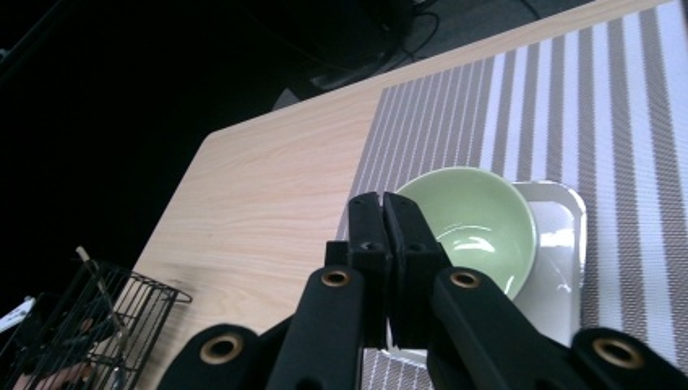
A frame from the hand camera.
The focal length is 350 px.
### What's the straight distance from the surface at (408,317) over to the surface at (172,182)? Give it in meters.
1.398m

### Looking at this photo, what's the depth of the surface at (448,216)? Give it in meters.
0.284m

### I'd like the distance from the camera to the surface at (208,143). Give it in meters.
0.795m

